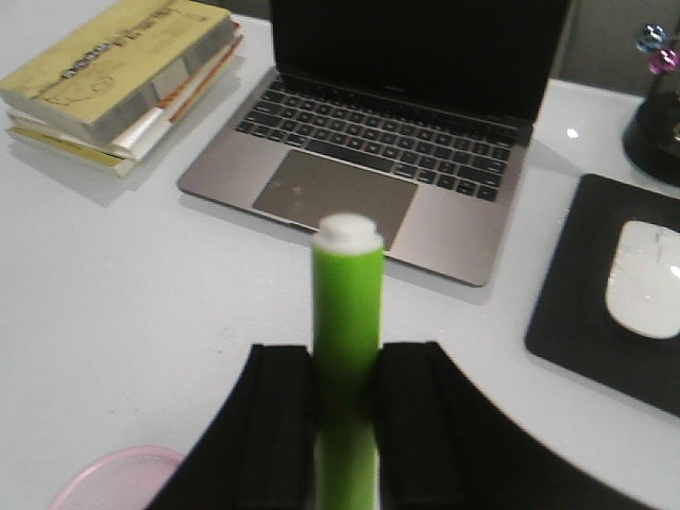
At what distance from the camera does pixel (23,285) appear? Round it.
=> About 0.45m
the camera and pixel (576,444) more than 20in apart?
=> No
